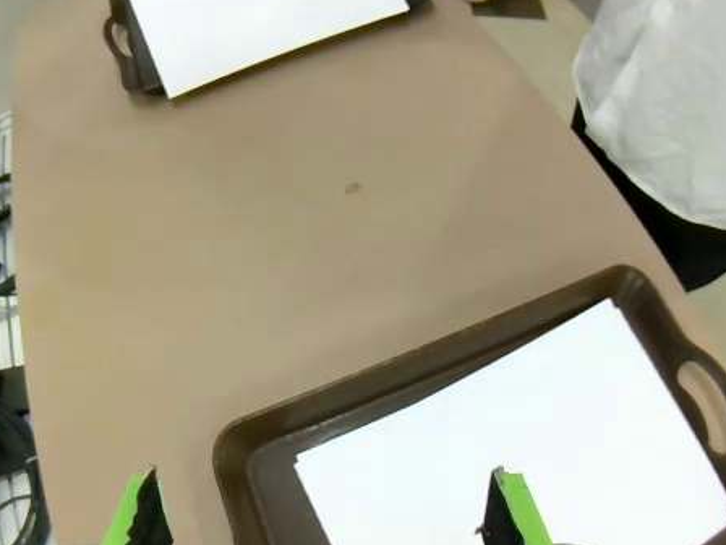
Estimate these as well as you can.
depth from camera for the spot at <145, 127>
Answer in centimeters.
62.4 cm
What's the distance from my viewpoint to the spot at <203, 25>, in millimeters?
615 mm
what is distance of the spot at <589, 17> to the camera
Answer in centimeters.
199.6 cm
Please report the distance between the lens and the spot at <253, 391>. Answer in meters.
0.468 m
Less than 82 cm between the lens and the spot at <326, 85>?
yes
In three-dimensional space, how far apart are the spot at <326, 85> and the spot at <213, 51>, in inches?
5.4 in
